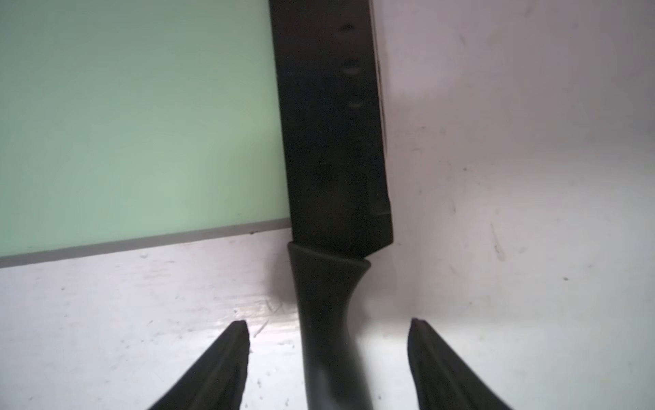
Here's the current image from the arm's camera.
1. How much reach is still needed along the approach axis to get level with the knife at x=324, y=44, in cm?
About 5.4 centimetres, forward only.
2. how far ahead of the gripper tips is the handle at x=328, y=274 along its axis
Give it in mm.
Still 9 millimetres.
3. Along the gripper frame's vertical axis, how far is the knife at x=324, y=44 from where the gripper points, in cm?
Shift 10.1 centimetres up.
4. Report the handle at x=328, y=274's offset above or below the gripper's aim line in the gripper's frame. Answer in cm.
Move the gripper 2.3 centimetres up.
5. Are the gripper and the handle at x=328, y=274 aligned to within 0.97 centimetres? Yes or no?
No
